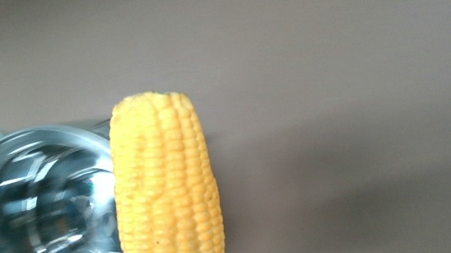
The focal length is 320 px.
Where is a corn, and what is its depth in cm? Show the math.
Location: (167, 199)
Endpoints: (120, 236), (222, 223)
Apparent size = √((222 - 120)² + (236 - 223)²) = 103 px
Physical size ≈ 4.4 cm
Distance from the camera = focal length · physical size / apparent size = 320 · 4.4 / 103 = 13.7 cm
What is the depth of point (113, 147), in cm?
13.3
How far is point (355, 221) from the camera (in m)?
0.388
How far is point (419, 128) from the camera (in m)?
0.359
